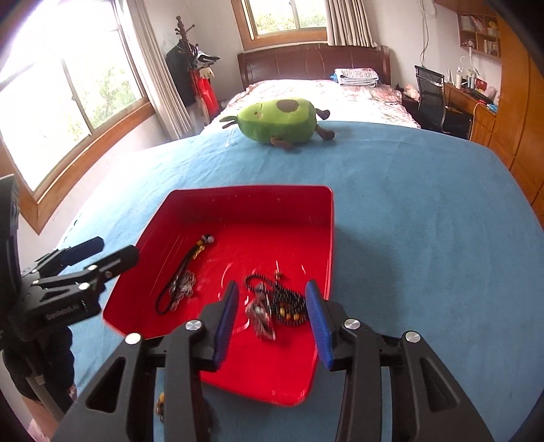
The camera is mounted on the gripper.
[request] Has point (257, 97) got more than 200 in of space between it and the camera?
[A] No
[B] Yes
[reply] A
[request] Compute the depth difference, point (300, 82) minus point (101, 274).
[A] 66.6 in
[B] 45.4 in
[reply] A
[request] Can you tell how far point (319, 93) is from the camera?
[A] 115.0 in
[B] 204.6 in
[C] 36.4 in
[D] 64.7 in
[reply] D
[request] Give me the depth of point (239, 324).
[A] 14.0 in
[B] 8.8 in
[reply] B
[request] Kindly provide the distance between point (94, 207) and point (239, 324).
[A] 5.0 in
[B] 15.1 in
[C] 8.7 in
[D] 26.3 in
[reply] D
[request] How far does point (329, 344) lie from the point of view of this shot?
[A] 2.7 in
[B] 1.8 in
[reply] A
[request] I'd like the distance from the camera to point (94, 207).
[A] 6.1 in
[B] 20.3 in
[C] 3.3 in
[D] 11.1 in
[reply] B
